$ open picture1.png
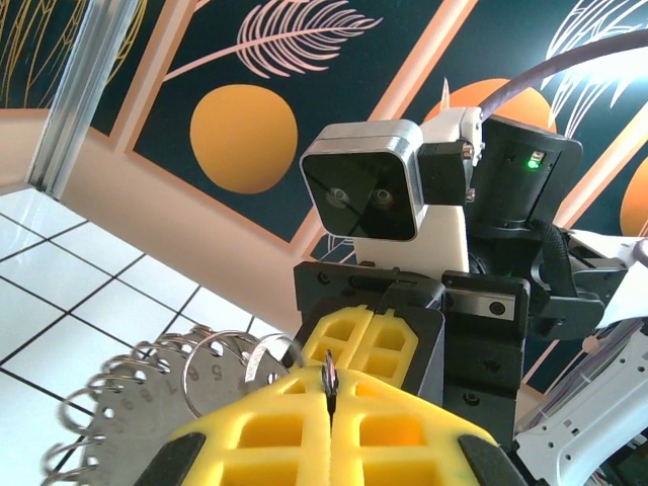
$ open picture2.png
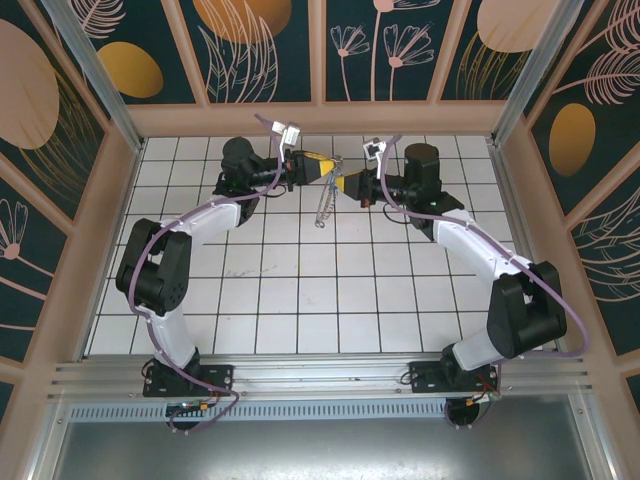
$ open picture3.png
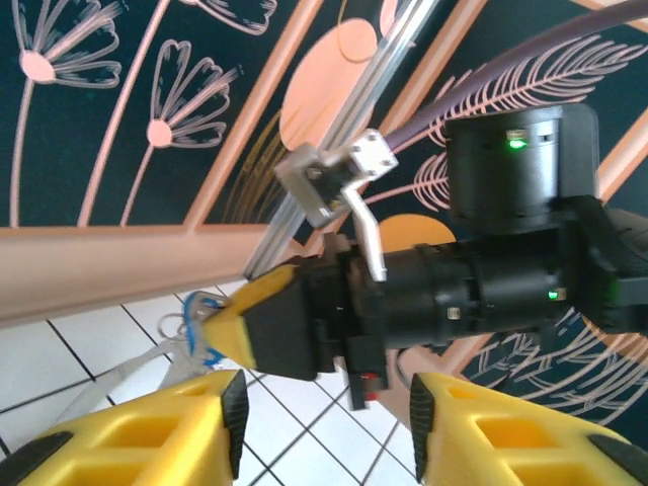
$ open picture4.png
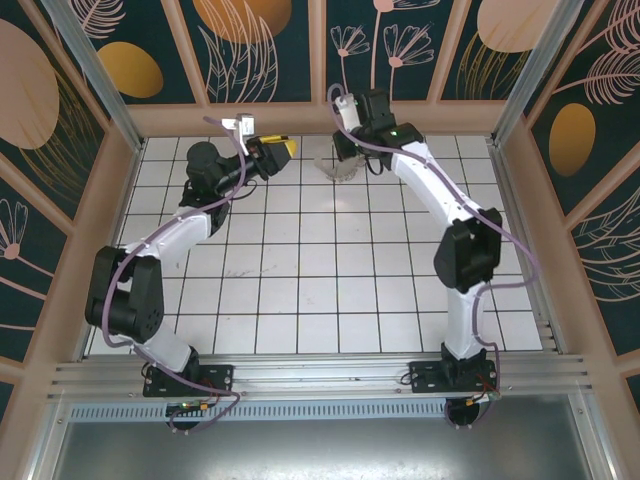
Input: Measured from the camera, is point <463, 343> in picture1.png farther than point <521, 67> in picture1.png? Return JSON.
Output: {"result": false}
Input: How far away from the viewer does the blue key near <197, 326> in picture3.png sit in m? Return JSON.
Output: {"result_m": 0.235}
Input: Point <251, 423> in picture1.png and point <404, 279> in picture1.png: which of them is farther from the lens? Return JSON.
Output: {"result": "point <404, 279> in picture1.png"}
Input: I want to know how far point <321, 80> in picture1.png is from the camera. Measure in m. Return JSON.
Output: {"result_m": 0.623}
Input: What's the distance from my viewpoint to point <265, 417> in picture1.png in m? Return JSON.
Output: {"result_m": 0.071}
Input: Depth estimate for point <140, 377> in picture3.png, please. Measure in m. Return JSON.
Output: {"result_m": 0.476}
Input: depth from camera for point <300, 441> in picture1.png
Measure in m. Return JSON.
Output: {"result_m": 0.066}
